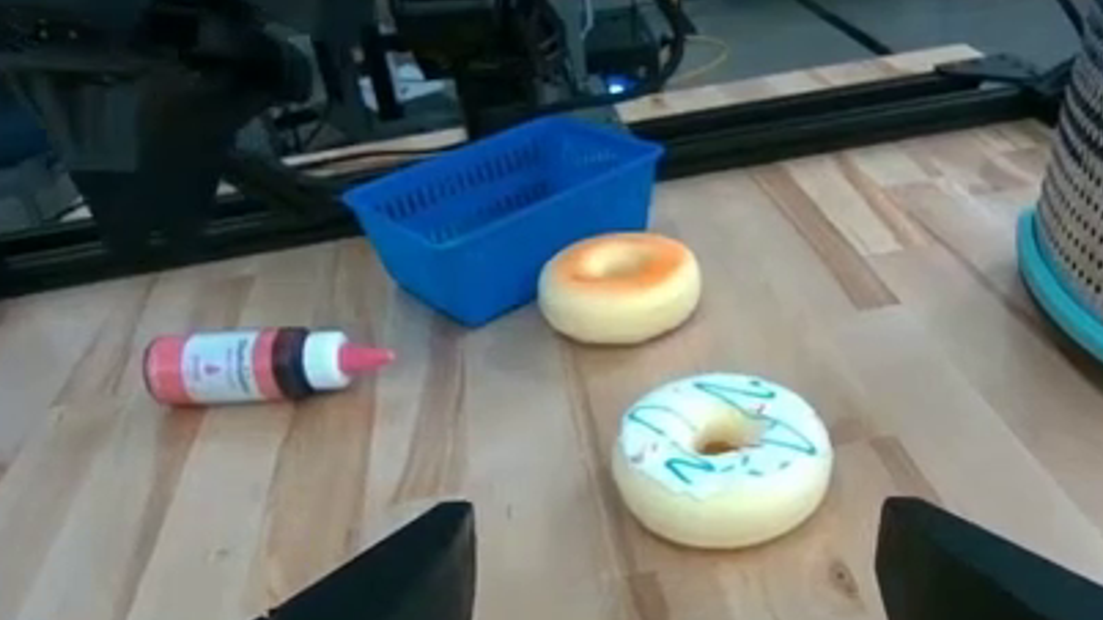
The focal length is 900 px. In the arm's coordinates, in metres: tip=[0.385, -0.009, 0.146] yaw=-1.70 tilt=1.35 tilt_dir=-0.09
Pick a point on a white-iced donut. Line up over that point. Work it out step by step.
White-iced donut: pixel (722, 443)
Going straight down, the gripper lands: below the picture
Error right in the picture ≈ 0.010 m
Error up in the picture ≈ 0.197 m
Picture right, in the arm's axes = (cos(yaw), sin(yaw)) = (cos(-1.70), sin(-1.70)) = (-0.129, -0.992)
Picture up, in the arm's axes = (-sin(yaw), cos(yaw)) = (0.992, -0.129)
Move = error right × picture right + error up × picture up = 0.010 × (-0.129, -0.992) + 0.197 × (0.992, -0.129) = (0.194, -0.035) m
Goal = tip + move = (0.385, -0.009) + (0.194, -0.035) = (0.579, -0.044) m
Distance to move = √(0.194² + (-0.035)²) = 0.197 m
Lined up to begin with (within 0.02 m)? 0.197 ≥ 0.02, so no
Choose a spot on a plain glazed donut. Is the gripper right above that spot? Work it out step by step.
Plain glazed donut: pixel (621, 283)
Going straight down, the gripper lands: below the picture
Error right in the picture ≈ -0.026 m
Error up in the picture ≈ 0.312 m
Picture right, in the arm's axes = (cos(yaw), sin(yaw)) = (cos(-1.70), sin(-1.70)) = (-0.129, -0.992)
Picture up, in the arm's axes = (-sin(yaw), cos(yaw)) = (0.992, -0.129)
Move = error right × picture right + error up × picture up = -0.026 × (-0.129, -0.992) + 0.312 × (0.992, -0.129) = (0.313, -0.014) m
Goal = tip + move = (0.385, -0.009) + (0.313, -0.014) = (0.698, -0.023) m
Distance to move = √(0.313² + (-0.014)²) = 0.313 m
Lined up (within 0.02 m)? 0.313 ≥ 0.02, so no
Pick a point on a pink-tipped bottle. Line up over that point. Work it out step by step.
Pink-tipped bottle: pixel (267, 363)
Going straight down, the gripper lands: below the picture
Error right in the picture ≈ -0.195 m
Error up in the picture ≈ 0.280 m
Picture right, in the arm's axes = (cos(yaw), sin(yaw)) = (cos(-1.70), sin(-1.70)) = (-0.129, -0.992)
Picture up, in the arm's axes = (-sin(yaw), cos(yaw)) = (0.992, -0.129)
Move = error right × picture right + error up × picture up = -0.195 × (-0.129, -0.992) + 0.280 × (0.992, -0.129) = (0.303, 0.157) m
Goal = tip + move = (0.385, -0.009) + (0.303, 0.157) = (0.688, 0.148) m
Distance to move = √(0.303² + 0.157²) = 0.341 m
Lined up to begin with (within 0.02 m)? 0.341 ≥ 0.02, so no
